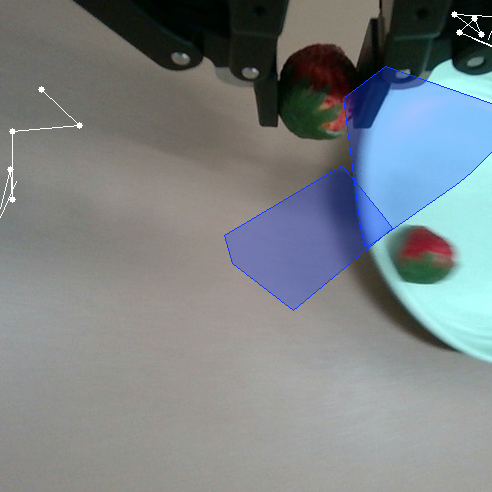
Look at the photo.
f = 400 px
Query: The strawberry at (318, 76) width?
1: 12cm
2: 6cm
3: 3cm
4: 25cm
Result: 3
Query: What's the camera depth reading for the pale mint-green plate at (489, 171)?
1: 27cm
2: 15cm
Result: 1
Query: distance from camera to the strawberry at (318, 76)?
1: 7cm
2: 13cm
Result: 2
